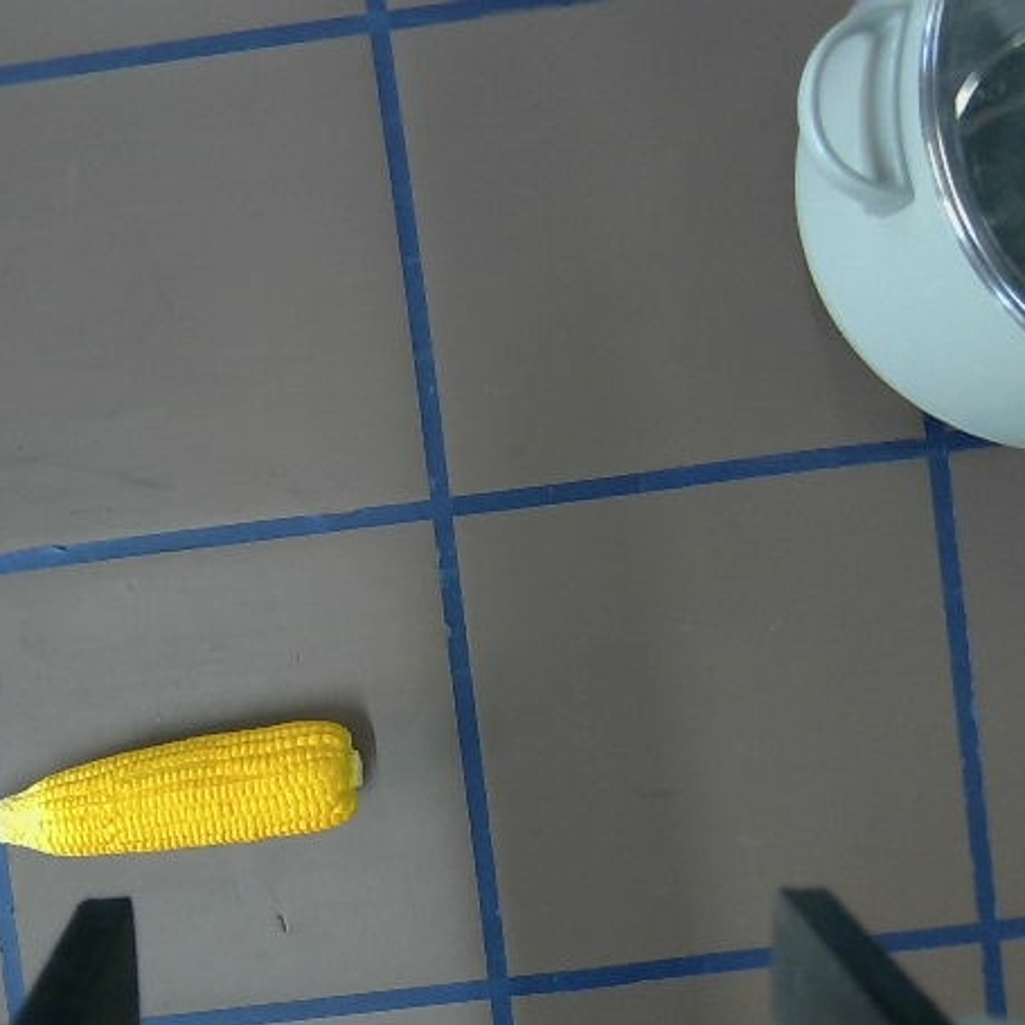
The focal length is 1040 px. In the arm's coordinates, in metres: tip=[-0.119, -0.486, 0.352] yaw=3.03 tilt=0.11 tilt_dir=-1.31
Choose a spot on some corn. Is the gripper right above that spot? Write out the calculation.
Corn: at (280, 778)
Spot straight below the gripper: (418, 656)
Offset right in the image ~ -0.063 m
Offset up in the image ~ -0.049 m
Image right, in the arm's axes = (cos(yaw), sin(yaw)) = (cos(3.03), sin(3.03)) = (-0.994, 0.111)
Image up, in the arm's axes = (-sin(yaw), cos(yaw)) = (-0.111, -0.994)
Move = offset right * image right + offset up * image up = -0.063 * (-0.994, 0.111) + (-0.049) * (-0.111, -0.994) = (0.068, 0.042) m
New position = tip + move = (-0.119, -0.486) + (0.068, 0.042) = (-0.051, -0.444) m
Length of the move = sqrt(0.068**2 + 0.042**2) = 0.080 m
Lined up (within 0.02 m)? 0.080 >= 0.02, so no
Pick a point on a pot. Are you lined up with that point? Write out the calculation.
Pot: at (936, 179)
Spot straight below the gripper: (418, 656)
Offset right in the image ~ 0.181 m
Offset up in the image ~ 0.183 m
Image right, in the arm's axes = (cos(yaw), sin(yaw)) = (cos(3.03), sin(3.03)) = (-0.994, 0.111)
Image up, in the arm's axes = (-sin(yaw), cos(yaw)) = (-0.111, -0.994)
Move = offset right * image right + offset up * image up = 0.181 * (-0.994, 0.111) + 0.183 * (-0.111, -0.994) = (-0.200, -0.162) m
New position = tip + move = (-0.119, -0.486) + (-0.200, -0.162) = (-0.319, -0.648) m
Length of the move = sqrt((-0.200)**2 + (-0.162)**2) = 0.257 m
Lined up (within 0.02 m)? 0.257 >= 0.02, so no
